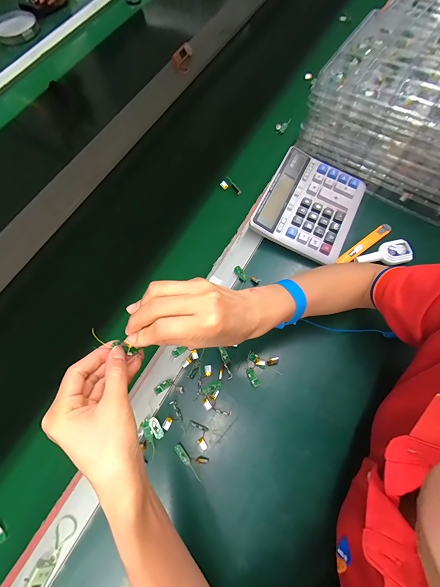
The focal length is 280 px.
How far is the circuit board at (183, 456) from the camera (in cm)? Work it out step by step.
Endpoints: (176, 444), (190, 466)
True size ≈ 3.5 cm
Apparent size = √((190 − 176)² + (466 − 444)²) = 26 px
Distance from the camera = focal length × true size ÷ apparent size = 280 × 3.5 ÷ 26 = 37.7 cm
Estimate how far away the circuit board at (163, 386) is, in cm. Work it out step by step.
Endpoints: (154, 392), (173, 380)
True size ≈ 3.2 cm
Apparent size = √((173 − 154)² + (392 − 380)²) = 22 px
Distance from the camera = focal length × true size ÷ apparent size = 280 × 3.2 ÷ 22 = 40.7 cm
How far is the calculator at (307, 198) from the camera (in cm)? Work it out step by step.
Endpoints: (266, 189), (349, 230)
True size ≈ 16.3 cm
Apparent size = √((349 − 266)² + (230 − 189)²) = 93 px
Distance from the camera = focal length × true size ÷ apparent size = 280 × 16.3 ÷ 93 = 49.1 cm
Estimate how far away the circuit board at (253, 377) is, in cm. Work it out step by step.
Endpoints: (247, 367), (257, 387)
True size ≈ 3.2 cm
Apparent size = √((257 − 247)² + (387 − 367)²) = 22 px
Distance from the camera = focal length × true size ÷ apparent size = 280 × 3.2 ÷ 22 = 40.7 cm
